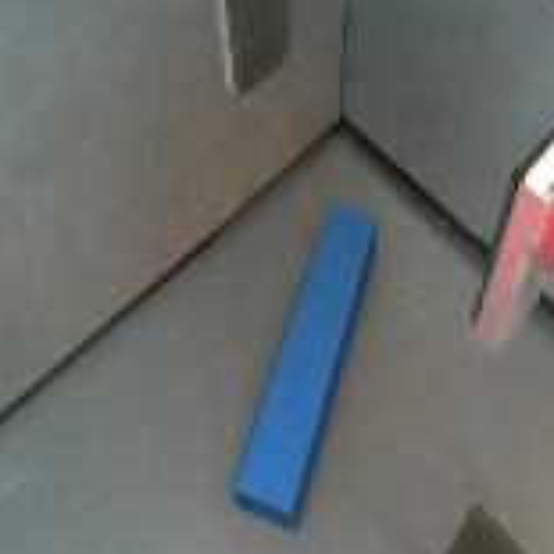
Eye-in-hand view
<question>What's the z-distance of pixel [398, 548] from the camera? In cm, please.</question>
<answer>approx. 27.3 cm</answer>
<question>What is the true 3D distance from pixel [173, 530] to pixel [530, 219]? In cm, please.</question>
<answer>approx. 23.3 cm</answer>
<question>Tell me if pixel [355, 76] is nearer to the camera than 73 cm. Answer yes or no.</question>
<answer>yes</answer>
